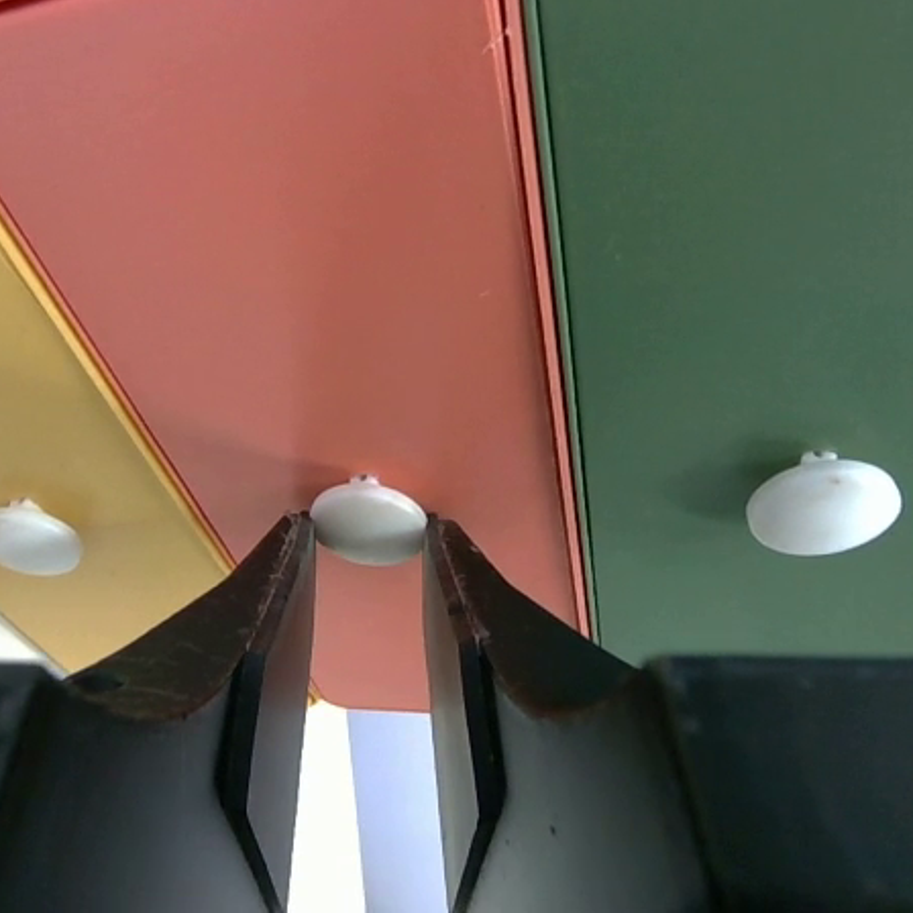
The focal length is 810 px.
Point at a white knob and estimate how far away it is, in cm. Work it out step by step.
Location: (832, 504)
Edges: (748, 504), (901, 504)
Size in pixels = 901 - 748 = 153 px
True size ~ 2.2 cm
Distance from the camera = focal length * true size / size in pixels = 810 * 2.2 / 153 = 11.6 cm
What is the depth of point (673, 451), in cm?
12.3
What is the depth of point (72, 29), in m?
0.086
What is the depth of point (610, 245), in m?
0.098
